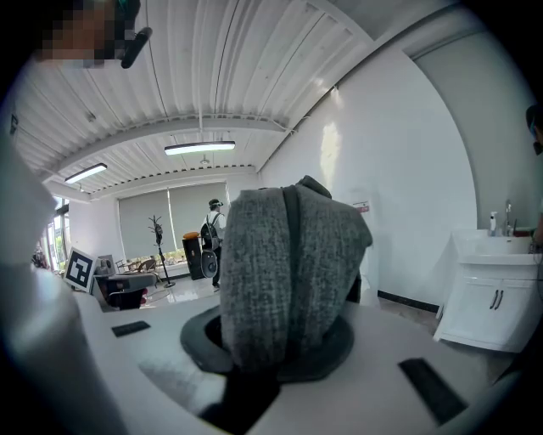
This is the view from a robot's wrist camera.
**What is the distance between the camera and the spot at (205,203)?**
3.375 m.

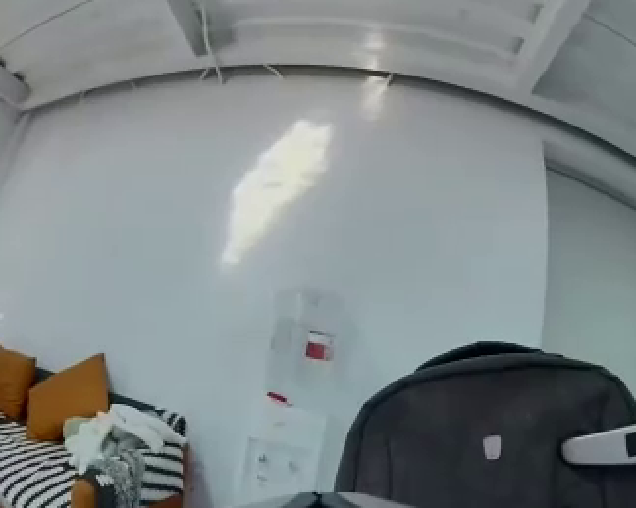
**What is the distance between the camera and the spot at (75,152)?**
1.863 m.

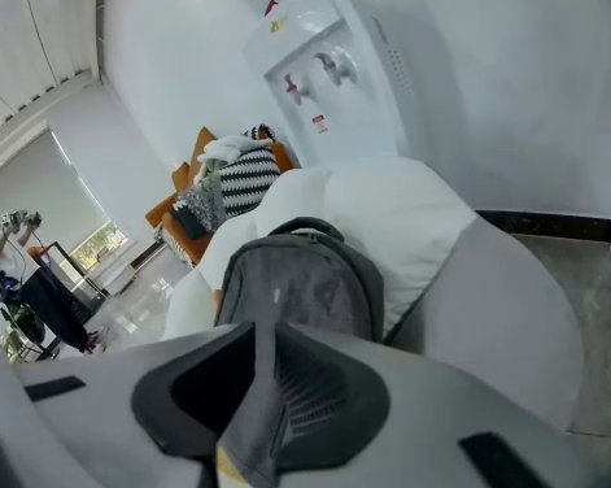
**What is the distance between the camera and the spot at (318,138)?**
0.461 m.

